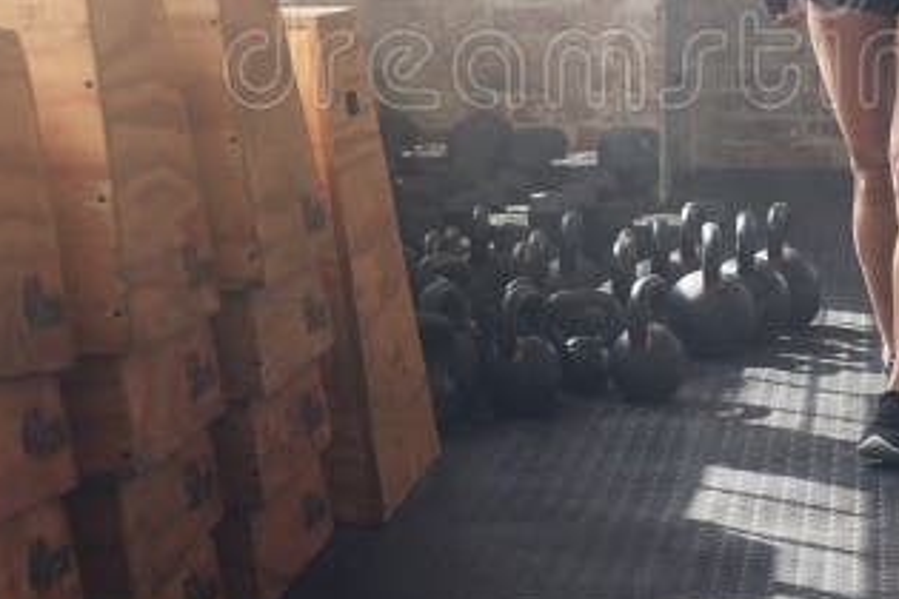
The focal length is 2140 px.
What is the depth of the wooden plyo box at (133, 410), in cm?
272.1
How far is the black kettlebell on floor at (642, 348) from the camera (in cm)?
456.2
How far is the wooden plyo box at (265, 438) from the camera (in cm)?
321.5
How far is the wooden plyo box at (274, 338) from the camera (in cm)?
316.4
